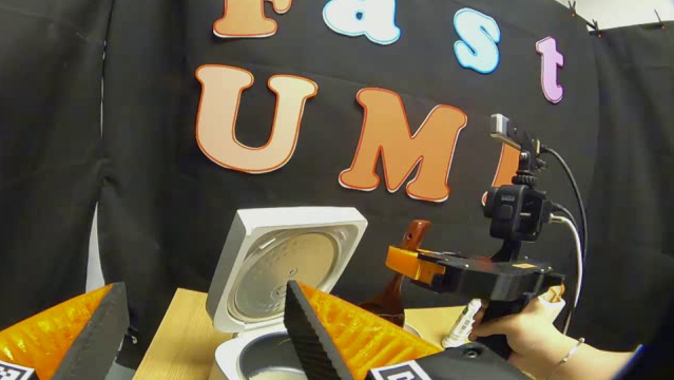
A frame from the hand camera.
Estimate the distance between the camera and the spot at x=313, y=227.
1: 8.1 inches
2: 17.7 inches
2
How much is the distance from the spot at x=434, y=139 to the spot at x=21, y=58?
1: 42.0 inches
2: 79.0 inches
1
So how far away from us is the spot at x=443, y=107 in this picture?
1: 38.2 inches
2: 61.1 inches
1
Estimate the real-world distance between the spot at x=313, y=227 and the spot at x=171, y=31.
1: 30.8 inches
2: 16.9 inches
1
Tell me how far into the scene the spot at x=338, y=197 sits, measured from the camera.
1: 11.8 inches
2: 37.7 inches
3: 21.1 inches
2
